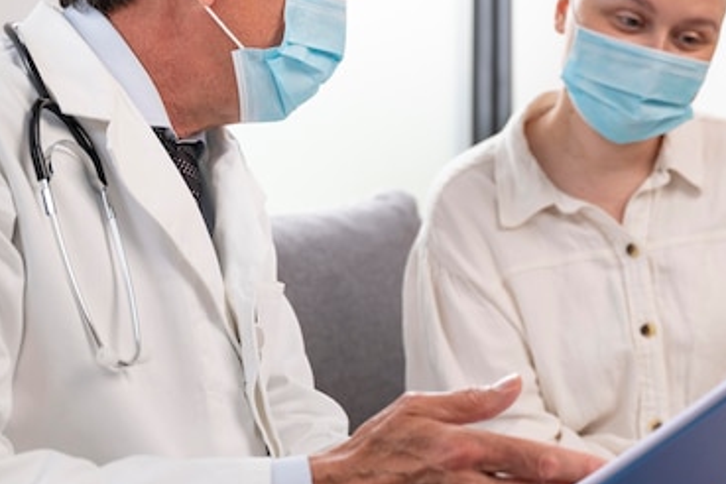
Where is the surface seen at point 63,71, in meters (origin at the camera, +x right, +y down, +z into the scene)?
(-0.28, -0.16, 1.41)

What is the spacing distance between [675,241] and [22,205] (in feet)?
3.14

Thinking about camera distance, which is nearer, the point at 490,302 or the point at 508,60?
the point at 490,302

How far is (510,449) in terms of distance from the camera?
1.16m

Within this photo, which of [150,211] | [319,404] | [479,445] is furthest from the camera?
[319,404]

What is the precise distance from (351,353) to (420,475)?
44.4 inches

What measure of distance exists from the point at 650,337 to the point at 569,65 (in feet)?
1.18

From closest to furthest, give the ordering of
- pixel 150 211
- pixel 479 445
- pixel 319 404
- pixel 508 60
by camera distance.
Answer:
pixel 479 445 < pixel 150 211 < pixel 319 404 < pixel 508 60

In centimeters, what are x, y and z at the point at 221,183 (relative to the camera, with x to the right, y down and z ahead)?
(-15, -6, 163)

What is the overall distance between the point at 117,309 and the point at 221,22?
1.12 feet

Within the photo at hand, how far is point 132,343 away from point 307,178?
2327mm

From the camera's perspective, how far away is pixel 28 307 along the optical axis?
1.29m

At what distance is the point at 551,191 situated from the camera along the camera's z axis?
6.36ft

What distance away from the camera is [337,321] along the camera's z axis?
224 centimetres

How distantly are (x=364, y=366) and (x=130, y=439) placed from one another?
3.20 feet

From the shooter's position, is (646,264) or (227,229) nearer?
(227,229)

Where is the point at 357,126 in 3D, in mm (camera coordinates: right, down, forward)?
(-15, -287, 3776)

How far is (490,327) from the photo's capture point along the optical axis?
1.91m

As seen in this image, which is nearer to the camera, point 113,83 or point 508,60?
point 113,83

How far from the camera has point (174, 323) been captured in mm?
1394

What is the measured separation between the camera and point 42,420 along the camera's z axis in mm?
1305

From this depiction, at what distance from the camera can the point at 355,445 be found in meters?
1.16

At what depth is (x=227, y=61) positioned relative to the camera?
1.53 metres
